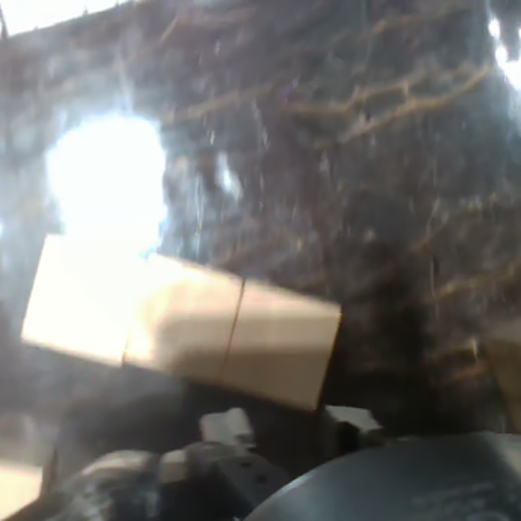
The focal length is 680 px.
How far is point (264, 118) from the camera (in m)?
0.376
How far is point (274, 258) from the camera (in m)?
0.378
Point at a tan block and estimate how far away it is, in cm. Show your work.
Position in the image: (178, 344)
Edges: (170, 372), (197, 267)
Span in the image = √((197 - 170)² + (372 - 267)²) = 108 px
Physical span ≈ 5.3 cm
Distance = focal length · physical span / span in the image = 680 · 5.3 / 108 = 33.4 cm
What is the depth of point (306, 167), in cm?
37.8
